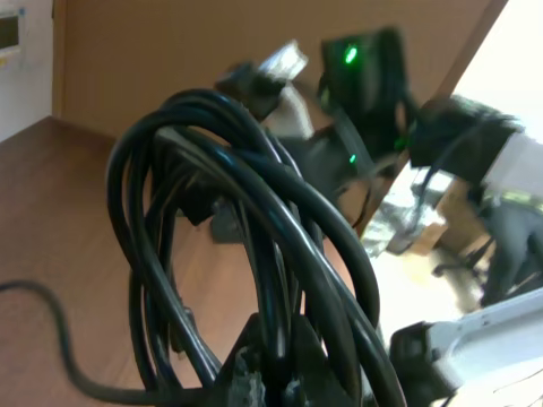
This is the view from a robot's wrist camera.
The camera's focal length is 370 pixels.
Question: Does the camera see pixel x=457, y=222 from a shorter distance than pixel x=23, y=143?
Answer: No.

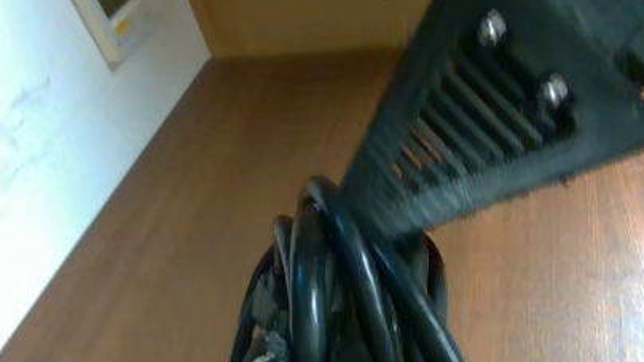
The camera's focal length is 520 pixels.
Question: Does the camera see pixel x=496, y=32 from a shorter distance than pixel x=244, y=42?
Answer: Yes.

